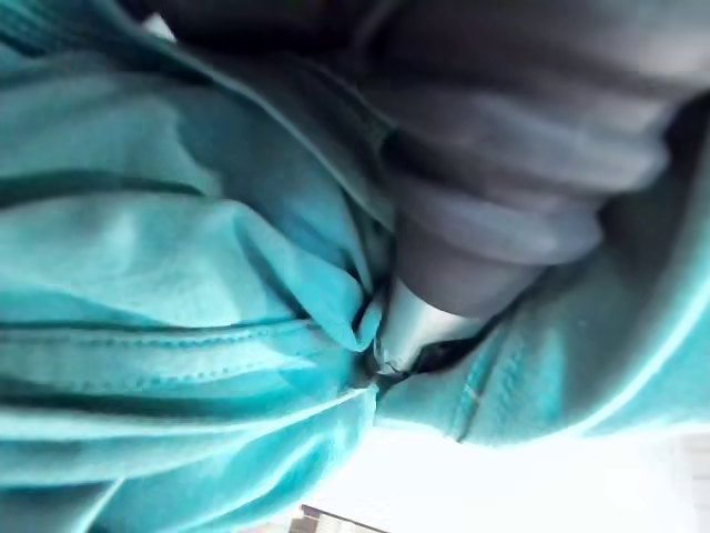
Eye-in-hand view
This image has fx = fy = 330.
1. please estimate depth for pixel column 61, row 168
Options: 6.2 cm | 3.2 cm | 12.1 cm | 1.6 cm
6.2 cm
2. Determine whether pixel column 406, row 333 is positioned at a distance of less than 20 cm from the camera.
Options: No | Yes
Yes
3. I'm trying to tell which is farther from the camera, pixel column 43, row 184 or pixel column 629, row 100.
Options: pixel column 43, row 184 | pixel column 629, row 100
pixel column 43, row 184
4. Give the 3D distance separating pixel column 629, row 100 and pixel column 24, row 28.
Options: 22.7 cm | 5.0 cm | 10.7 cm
10.7 cm
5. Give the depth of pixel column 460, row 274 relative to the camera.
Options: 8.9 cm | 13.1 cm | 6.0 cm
6.0 cm
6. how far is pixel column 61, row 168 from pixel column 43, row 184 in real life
0.4 cm
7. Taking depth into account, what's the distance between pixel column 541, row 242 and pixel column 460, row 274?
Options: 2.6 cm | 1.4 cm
1.4 cm
